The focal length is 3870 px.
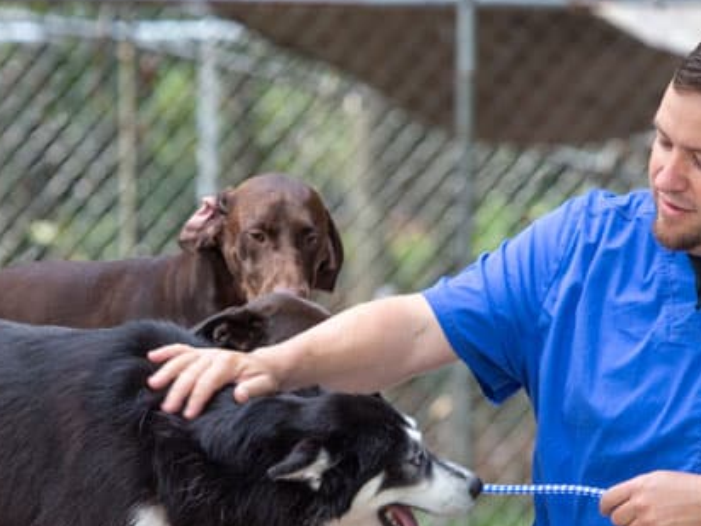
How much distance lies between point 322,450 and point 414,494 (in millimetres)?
237

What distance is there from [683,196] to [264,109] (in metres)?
15.7

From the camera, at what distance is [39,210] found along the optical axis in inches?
738

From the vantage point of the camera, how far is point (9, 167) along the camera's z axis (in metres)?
18.8

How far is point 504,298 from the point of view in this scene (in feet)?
24.4

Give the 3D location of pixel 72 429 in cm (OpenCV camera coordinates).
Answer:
(-49, 29, 679)

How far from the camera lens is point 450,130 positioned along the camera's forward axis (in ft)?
58.1

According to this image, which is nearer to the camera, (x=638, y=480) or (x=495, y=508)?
(x=638, y=480)

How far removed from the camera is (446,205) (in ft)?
63.1

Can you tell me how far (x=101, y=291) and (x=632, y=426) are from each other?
7.24 feet

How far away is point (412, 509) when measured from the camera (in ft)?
23.0

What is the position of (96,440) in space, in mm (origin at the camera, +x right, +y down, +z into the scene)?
(-445, 309, 6755)

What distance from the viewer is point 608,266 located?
7148 mm

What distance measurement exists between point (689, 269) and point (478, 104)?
10.7 meters

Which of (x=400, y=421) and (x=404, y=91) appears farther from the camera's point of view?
(x=404, y=91)

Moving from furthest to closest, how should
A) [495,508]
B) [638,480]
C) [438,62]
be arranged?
[495,508]
[438,62]
[638,480]

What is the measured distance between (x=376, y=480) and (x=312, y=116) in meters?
13.6

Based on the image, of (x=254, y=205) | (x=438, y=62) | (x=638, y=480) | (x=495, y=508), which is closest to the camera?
(x=638, y=480)

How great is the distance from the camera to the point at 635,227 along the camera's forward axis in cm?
715

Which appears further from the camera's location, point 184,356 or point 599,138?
point 599,138

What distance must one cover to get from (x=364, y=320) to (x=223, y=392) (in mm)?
506

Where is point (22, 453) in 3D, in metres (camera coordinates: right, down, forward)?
(-0.58, 0.34, 6.87)

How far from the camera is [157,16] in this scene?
19.7m
